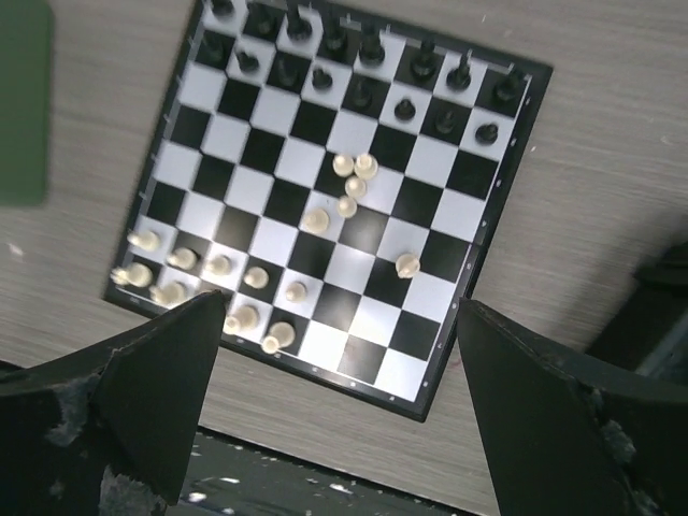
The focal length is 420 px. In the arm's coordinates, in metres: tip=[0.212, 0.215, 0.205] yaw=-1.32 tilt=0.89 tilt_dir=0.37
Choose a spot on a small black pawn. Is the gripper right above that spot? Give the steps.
Small black pawn: at (488, 131)
Where the gripper would land: (375, 283)
Gap right in the picture ≈ 0.081 m
Gap up in the picture ≈ 0.109 m
Picture right, in the arm's axes = (cos(yaw), sin(yaw)) = (cos(-1.32), sin(-1.32)) = (0.248, -0.969)
Picture up, in the arm's axes = (-sin(yaw), cos(yaw)) = (0.969, 0.248)
Move = gap right · picture right + gap up · picture up = 0.081 · (0.248, -0.969) + 0.109 · (0.969, 0.248) = (0.126, -0.051) m
Goal = tip + move = (0.212, 0.215) + (0.126, -0.051) = (0.338, 0.164) m
Distance to move = √(0.126² + (-0.051)²) = 0.136 m
Lined up (within 0.02 m)? 0.136 ≥ 0.02, so no
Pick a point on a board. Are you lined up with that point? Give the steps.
Board: at (247, 142)
Where the gripper would land: (375, 283)
Gap right in the picture ≈ -0.099 m
Gap up in the picture ≈ 0.108 m
Picture right, in the arm's axes = (cos(yaw), sin(yaw)) = (cos(-1.32), sin(-1.32)) = (0.248, -0.969)
Picture up, in the arm's axes = (-sin(yaw), cos(yaw)) = (0.969, 0.248)
Move = gap right · picture right + gap up · picture up = -0.099 · (0.248, -0.969) + 0.108 · (0.969, 0.248) = (0.080, 0.123) m
Goal = tip + move = (0.212, 0.215) + (0.080, 0.123) = (0.292, 0.338) m
Distance to move = √(0.080² + 0.123²) = 0.147 m
Lined up (within 0.02 m)? 0.147 ≥ 0.02, so no
